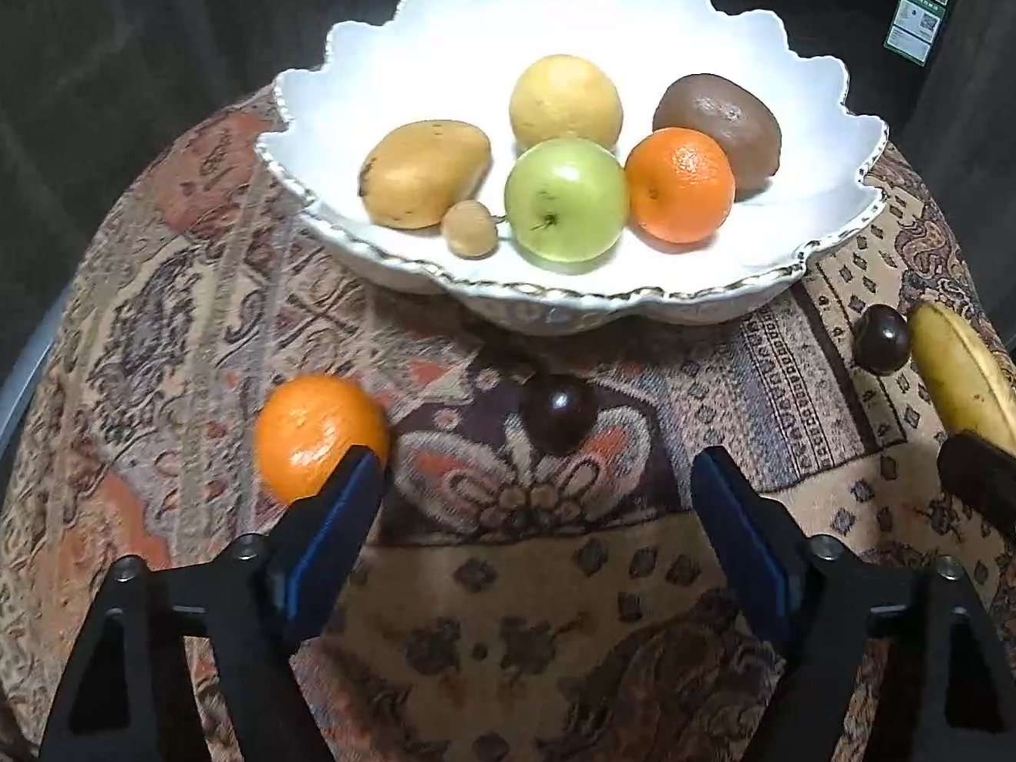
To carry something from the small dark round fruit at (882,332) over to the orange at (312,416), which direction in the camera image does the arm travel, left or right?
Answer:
Left
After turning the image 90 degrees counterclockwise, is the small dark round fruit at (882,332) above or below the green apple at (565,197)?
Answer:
Above
